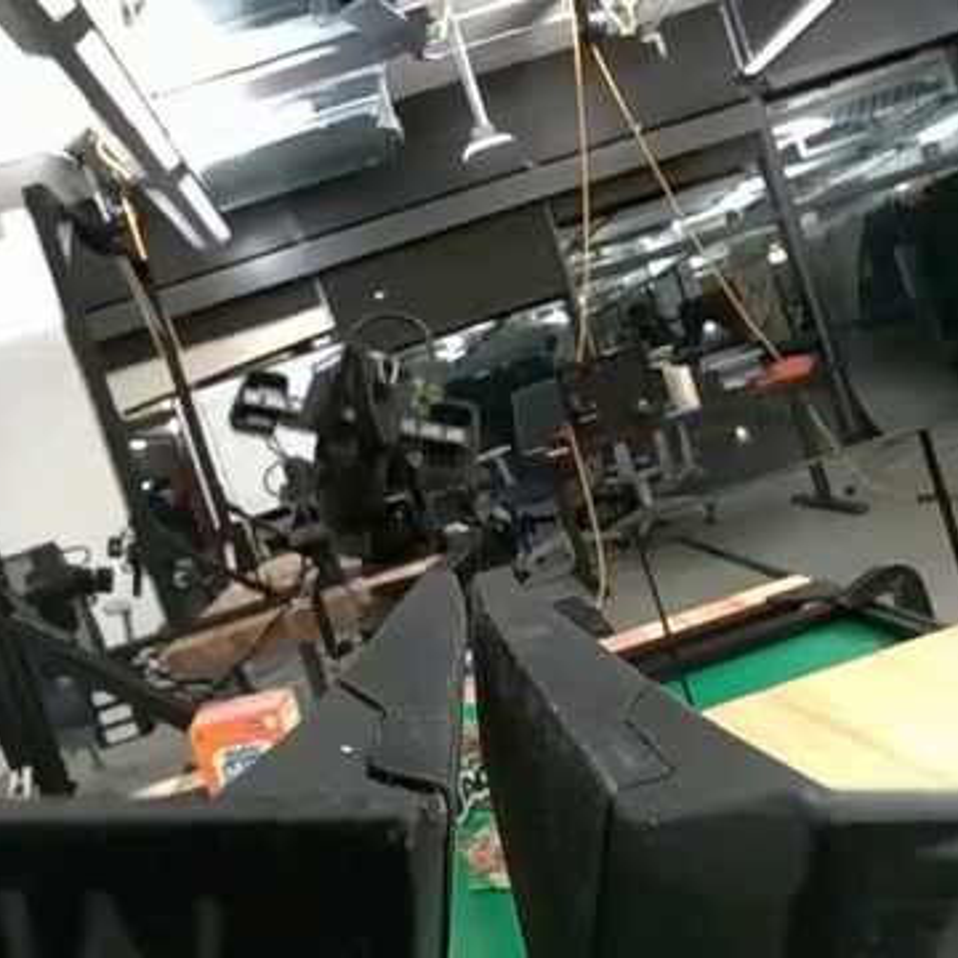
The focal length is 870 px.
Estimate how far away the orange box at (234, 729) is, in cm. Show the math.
True span: about 8.2 cm
Edges: (197, 759), (285, 690)
Span in pixels = sqrt((285 - 197)^2 + (759 - 690)^2) = 112 px
Distance = focal length * true span / span in pixels = 870 * 8.2 / 112 = 63.7 cm
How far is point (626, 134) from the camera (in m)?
4.422
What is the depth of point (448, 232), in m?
4.476
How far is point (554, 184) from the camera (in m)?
4.452
